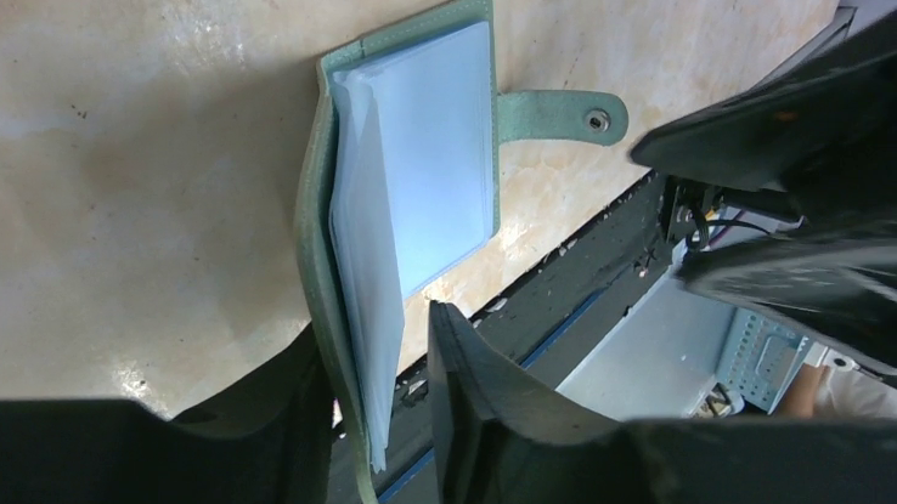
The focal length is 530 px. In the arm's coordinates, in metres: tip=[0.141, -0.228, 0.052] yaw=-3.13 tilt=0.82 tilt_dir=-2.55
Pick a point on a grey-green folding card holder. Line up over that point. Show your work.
Grey-green folding card holder: at (565, 114)
Spot straight below the gripper: (305, 263)
Offset right in the image ≈ 0.106 m
Offset up in the image ≈ 0.040 m
Image right, in the arm's axes = (cos(yaw), sin(yaw)) = (cos(-3.13), sin(-3.13)) = (-1.000, -0.012)
Image up, in the arm's axes = (-sin(yaw), cos(yaw)) = (0.012, -1.000)
Move = offset right * image right + offset up * image up = 0.106 * (-1.000, -0.012) + 0.040 * (0.012, -1.000) = (-0.106, -0.041) m
Goal = tip + move = (0.141, -0.228) + (-0.106, -0.041) = (0.035, -0.269) m
Length of the move = sqrt((-0.106)^2 + (-0.041)^2) = 0.114 m
Lined up already (within 0.02 m)? 0.114 >= 0.02, so no
